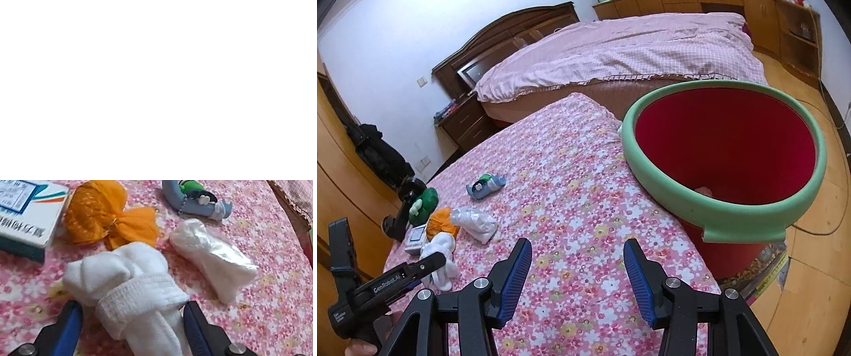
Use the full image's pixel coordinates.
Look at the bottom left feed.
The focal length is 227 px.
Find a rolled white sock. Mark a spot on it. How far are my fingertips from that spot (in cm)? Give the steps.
Where the fingertips would meet: pixel (135, 306), depth ≈ 13.1 cm
Rolled white sock: pixel (138, 298), depth ≈ 10.1 cm
Ahead = object depth − fingertip depth = 10.1 − 13.1 = -3.0 cm
Right of the fingertips ≈ 0.1 cm
Down from the fingertips ≈ -1.1 cm
Straight-line distance = √(ahead² + right² + down²) = √((-3.0)² + 0.1² + (-1.1)²) = 3.2 cm
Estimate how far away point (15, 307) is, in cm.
10.9
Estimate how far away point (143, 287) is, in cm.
10.4
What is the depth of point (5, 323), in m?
0.103
